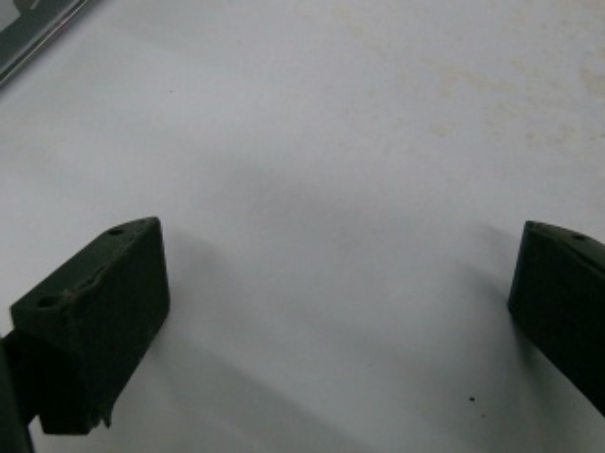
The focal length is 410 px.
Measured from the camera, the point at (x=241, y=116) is 13.1 centimetres away.
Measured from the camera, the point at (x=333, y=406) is 9.4 centimetres away.
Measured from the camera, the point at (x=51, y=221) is 11.4 centimetres away.
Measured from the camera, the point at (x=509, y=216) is 11.7 centimetres away.
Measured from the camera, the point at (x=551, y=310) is 7.9 centimetres away.
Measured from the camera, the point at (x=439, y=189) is 12.1 centimetres away.
